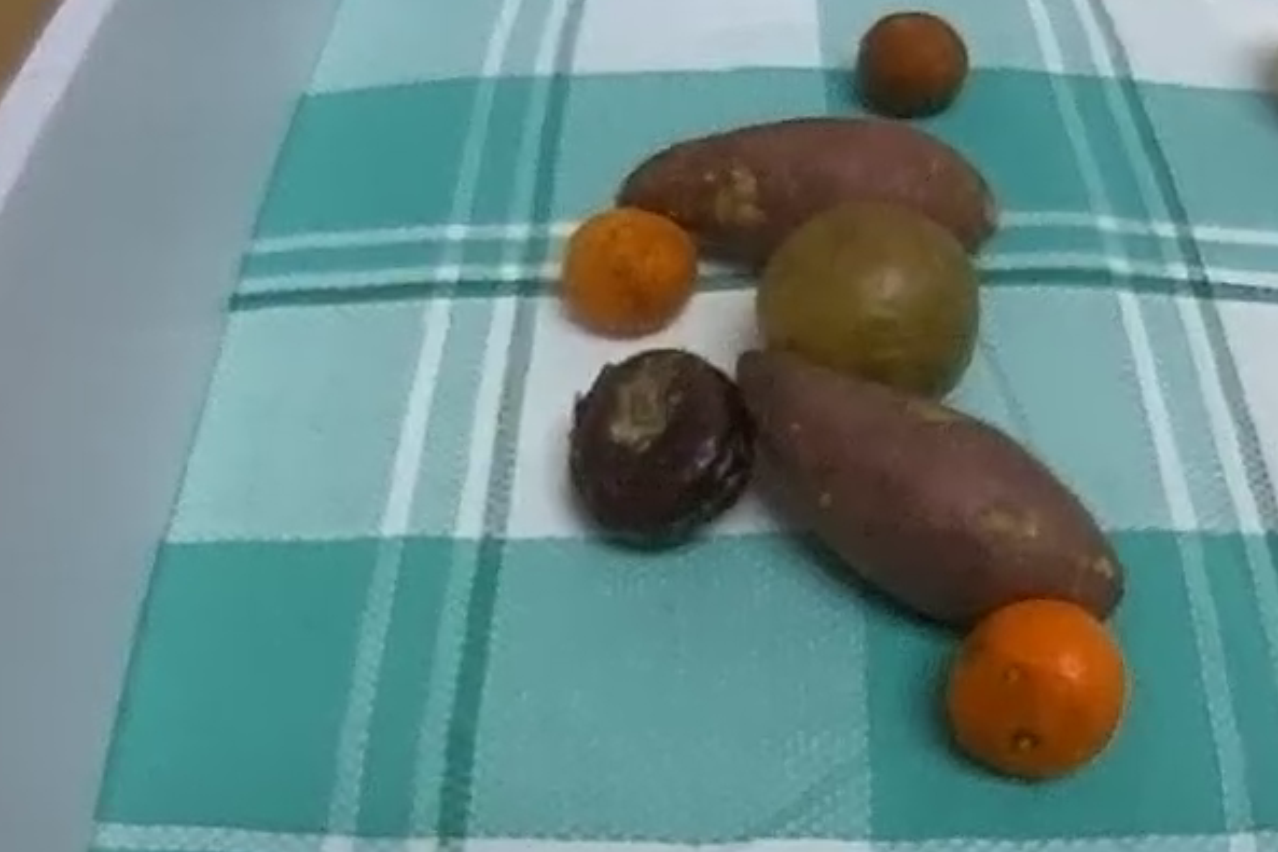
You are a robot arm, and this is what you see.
If this photo were mirrored top-to-bottom, would the green-brown fruit seen at (869, 298) appear on the right or left of the dark fruit seen at (658, 449)? right
In image coordinates where x increases rightward, what sign, negative or positive, does the horizontal displacement from the green-brown fruit seen at (869, 298) to the dark fruit seen at (658, 449) have? negative
